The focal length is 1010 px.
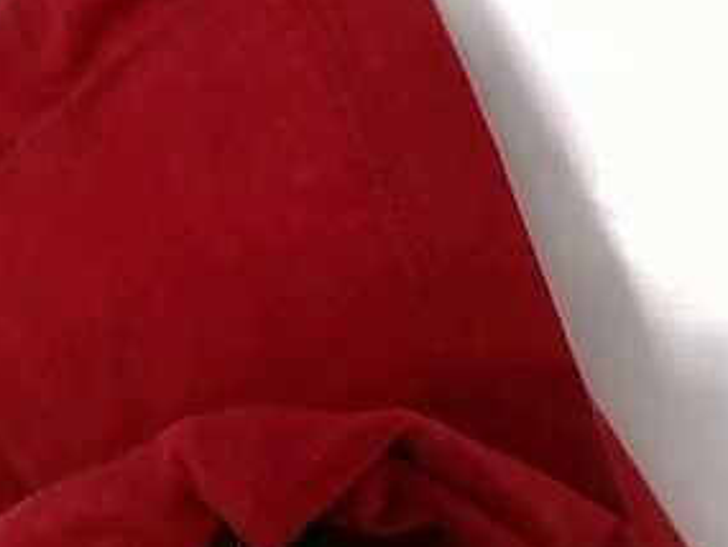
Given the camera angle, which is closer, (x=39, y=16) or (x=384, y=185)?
(x=384, y=185)

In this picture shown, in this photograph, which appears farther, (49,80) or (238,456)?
(49,80)

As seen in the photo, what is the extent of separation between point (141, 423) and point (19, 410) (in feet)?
0.124

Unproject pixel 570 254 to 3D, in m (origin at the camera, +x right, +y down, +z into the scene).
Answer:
(0.041, -0.003, 0.204)

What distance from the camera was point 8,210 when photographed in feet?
0.793

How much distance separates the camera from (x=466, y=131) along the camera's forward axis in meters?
0.201

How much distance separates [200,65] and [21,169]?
2.13 inches

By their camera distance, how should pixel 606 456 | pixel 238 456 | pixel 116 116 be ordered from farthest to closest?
pixel 116 116 > pixel 606 456 > pixel 238 456

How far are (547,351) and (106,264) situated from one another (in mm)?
103

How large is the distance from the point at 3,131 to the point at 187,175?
0.056 metres

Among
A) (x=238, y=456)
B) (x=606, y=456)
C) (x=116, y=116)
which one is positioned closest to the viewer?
(x=238, y=456)

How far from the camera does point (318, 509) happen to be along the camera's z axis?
13.4cm

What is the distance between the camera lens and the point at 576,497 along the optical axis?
0.183 m

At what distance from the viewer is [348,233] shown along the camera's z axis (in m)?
0.206

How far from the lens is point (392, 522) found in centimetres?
15.7

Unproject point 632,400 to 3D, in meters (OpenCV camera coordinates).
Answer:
(0.053, 0.025, 0.200)

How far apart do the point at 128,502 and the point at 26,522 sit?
0.025 m

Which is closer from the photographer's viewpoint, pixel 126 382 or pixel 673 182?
pixel 673 182

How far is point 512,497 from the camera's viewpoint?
172mm

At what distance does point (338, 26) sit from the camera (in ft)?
0.676

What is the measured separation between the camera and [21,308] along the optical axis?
24.2 cm

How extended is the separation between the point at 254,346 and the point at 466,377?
0.048 meters

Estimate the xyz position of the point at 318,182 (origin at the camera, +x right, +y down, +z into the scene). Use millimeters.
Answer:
(-10, -18, 208)
